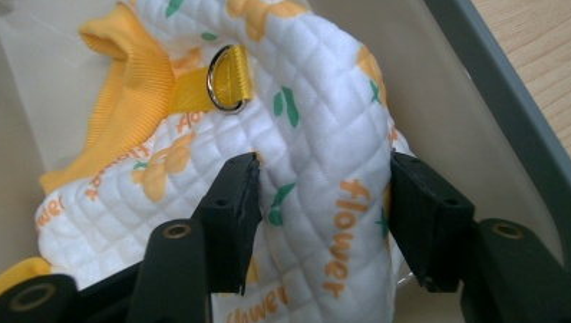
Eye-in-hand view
At which pixel can you see the quilted garment, and how far away, in centimeters?
[300, 116], 9.2 cm

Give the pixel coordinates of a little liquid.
No little liquid visible

Find the depth of the spot at pixel [230, 210].
About 6.7 cm

Guess how far the spot at pixel [363, 6] is from the lens.
About 14.0 cm

